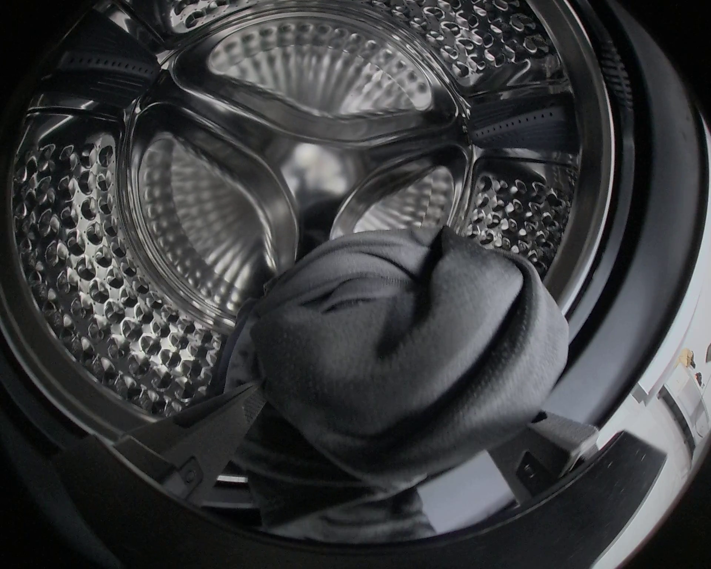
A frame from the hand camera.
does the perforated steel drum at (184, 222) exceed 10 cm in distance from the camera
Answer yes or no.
Yes

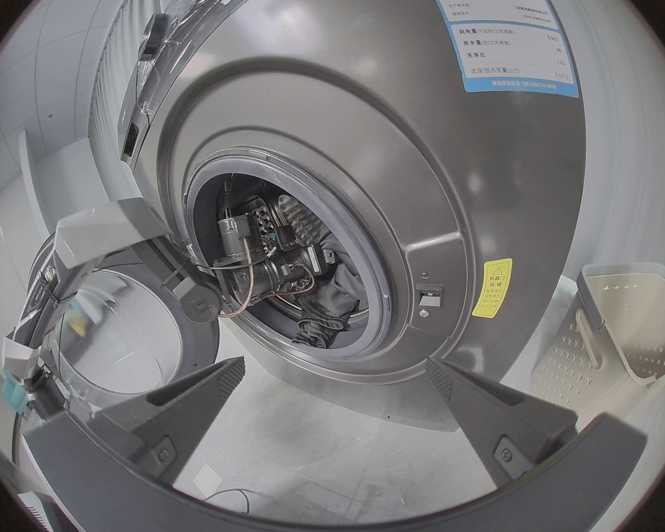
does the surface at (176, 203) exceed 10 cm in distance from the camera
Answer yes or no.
Yes

